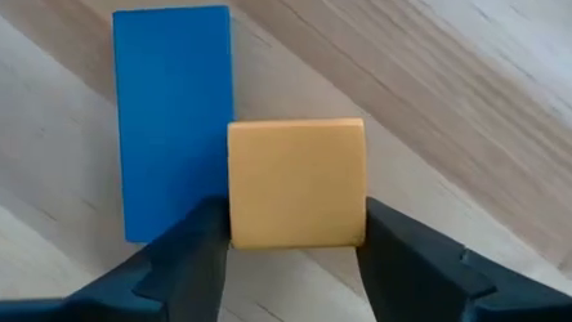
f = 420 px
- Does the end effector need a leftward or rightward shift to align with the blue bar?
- left
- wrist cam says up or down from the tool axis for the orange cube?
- up
